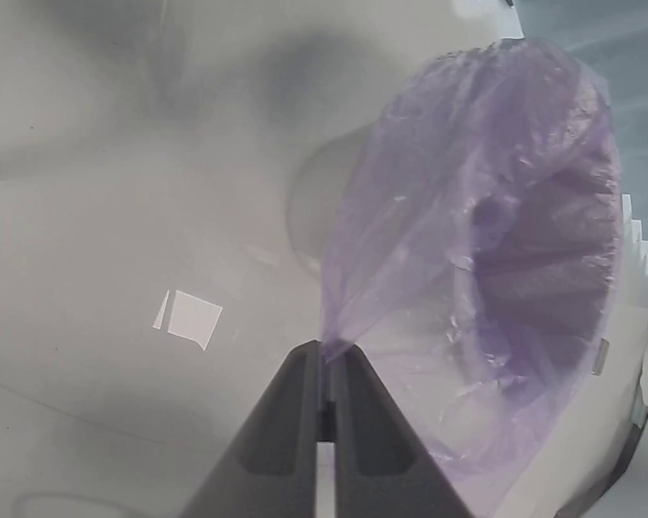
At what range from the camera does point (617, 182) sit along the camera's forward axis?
0.191 metres

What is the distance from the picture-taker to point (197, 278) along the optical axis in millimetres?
308

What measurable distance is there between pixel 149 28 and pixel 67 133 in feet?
0.418

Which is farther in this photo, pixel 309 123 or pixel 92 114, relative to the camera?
pixel 309 123

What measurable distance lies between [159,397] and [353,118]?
1.210ft

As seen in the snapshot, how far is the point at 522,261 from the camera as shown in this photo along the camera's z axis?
250mm

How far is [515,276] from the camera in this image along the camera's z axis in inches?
10.01

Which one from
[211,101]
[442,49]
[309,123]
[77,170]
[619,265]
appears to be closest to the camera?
[619,265]

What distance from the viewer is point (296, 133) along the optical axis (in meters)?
0.330

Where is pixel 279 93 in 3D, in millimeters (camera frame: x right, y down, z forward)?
(-48, -171, 312)

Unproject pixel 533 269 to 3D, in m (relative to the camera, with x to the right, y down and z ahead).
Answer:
(0.167, 0.015, 0.243)

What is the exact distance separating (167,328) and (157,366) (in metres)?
0.041

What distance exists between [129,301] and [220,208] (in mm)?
123

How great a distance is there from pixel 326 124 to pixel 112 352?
0.322 m

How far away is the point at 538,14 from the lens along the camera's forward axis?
1.324 feet

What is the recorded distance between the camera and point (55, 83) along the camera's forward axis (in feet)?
0.692

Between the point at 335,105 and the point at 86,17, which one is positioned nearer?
the point at 86,17

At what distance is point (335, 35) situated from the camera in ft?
1.087

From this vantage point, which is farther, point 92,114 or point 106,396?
point 106,396

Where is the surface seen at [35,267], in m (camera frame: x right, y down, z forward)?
(-0.252, 0.022, 0.236)

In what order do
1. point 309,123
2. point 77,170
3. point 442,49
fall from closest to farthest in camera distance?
point 77,170 → point 309,123 → point 442,49

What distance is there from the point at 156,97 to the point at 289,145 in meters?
0.143

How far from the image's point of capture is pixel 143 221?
27.6cm
